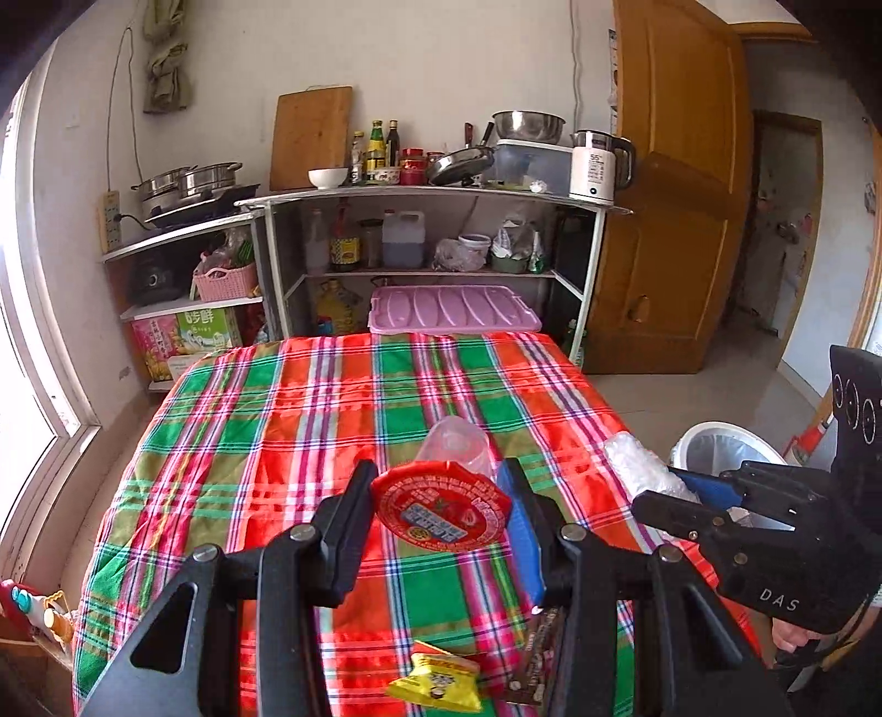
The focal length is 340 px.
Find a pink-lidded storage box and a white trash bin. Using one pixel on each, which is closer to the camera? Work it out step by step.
Pink-lidded storage box: at (399, 309), depth: about 107.2 cm
White trash bin: at (715, 447), depth: about 35.6 cm
Compare the depths: 35.6 < 107.2
Closer: white trash bin
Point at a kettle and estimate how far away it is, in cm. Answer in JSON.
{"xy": [592, 170], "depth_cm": 78.5}
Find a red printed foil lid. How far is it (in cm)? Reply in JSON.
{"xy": [439, 506], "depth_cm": 10.2}
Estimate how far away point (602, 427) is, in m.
0.36
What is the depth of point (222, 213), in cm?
78.1
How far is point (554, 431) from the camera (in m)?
0.35
